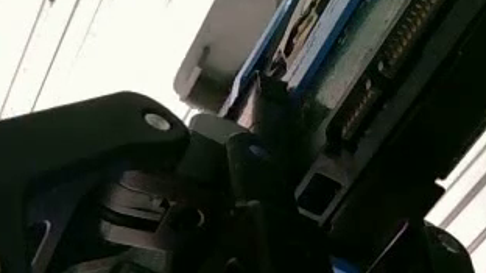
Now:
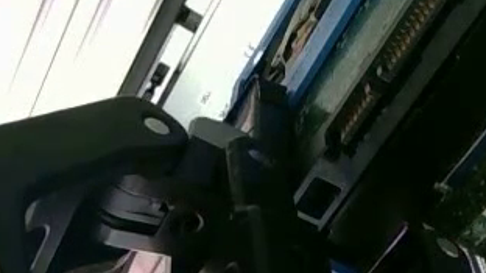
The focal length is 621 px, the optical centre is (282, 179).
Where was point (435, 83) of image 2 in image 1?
moved
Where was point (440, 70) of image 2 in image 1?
moved
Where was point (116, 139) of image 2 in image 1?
on the gripper
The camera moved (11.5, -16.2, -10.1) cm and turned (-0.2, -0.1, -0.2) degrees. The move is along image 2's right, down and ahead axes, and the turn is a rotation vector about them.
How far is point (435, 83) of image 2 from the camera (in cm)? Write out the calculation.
Match in image 1: it moved, so can't triangulate
Depth ~ 11.9 cm
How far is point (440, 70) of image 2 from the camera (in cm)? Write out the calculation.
Match in image 1: it moved, so can't triangulate
Depth ~ 11.8 cm
